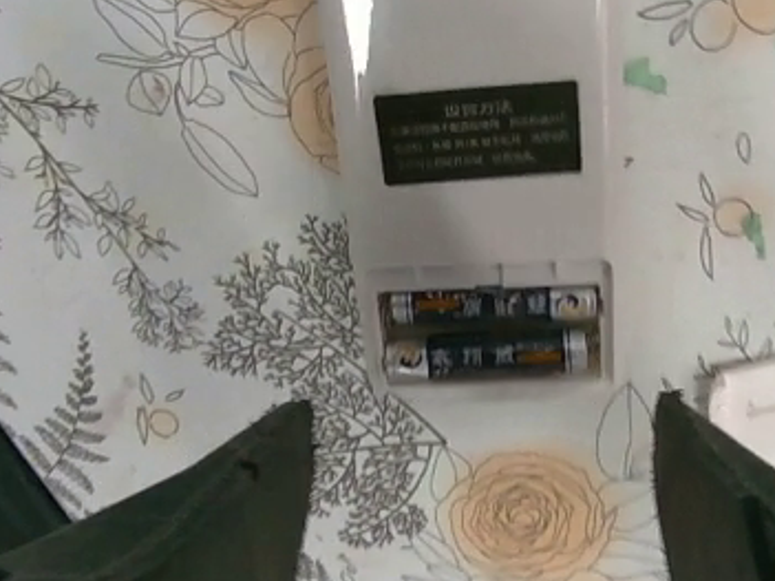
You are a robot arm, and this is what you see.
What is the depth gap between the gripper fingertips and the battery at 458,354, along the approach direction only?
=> about 2.7 cm
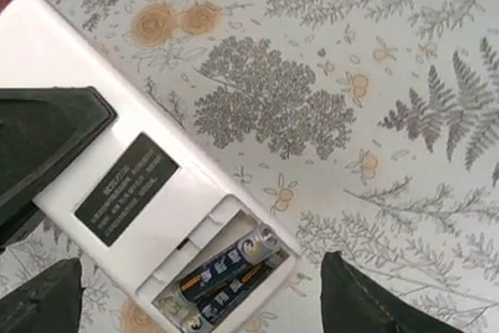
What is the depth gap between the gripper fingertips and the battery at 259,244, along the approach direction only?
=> about 2.7 cm
